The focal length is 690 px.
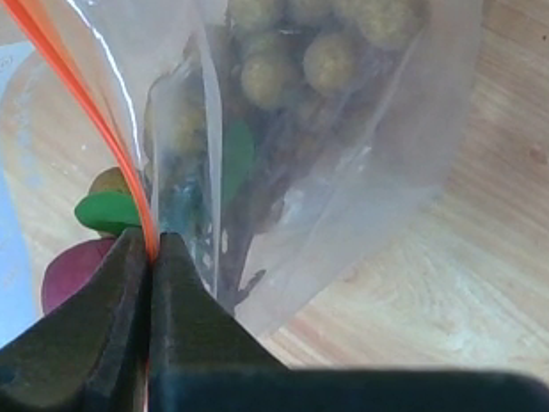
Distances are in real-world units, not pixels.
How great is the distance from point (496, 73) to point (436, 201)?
0.063 meters

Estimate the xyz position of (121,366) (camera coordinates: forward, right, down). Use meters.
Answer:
(0.080, -0.018, 0.019)

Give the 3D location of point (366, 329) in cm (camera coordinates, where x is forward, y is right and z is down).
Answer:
(35.5, 4.4, 6.0)

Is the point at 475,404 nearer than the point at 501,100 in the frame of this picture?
Yes

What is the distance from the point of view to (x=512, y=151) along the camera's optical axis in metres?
0.312

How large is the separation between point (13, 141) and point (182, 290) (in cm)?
33.5

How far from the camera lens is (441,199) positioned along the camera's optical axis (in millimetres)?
327

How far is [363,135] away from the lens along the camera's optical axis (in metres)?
0.329

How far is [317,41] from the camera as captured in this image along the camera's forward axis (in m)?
0.305

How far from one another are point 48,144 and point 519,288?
26.2 cm

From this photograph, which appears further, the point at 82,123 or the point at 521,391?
the point at 82,123

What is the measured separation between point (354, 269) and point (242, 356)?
0.270 m

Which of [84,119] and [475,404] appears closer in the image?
[475,404]

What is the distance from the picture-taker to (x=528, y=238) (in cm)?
31.9

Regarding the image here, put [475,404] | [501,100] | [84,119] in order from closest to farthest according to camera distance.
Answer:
[475,404]
[501,100]
[84,119]

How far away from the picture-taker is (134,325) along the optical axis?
0.097m

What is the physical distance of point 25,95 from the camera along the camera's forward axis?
39.5 cm

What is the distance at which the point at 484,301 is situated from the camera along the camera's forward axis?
33.2 centimetres

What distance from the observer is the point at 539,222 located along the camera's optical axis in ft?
1.035

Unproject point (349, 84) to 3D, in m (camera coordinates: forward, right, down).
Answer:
(0.314, 0.033, -0.055)

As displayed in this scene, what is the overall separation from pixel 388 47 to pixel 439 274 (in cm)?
10.8

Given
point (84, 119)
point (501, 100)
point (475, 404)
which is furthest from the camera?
point (84, 119)

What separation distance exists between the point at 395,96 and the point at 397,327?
0.368 feet
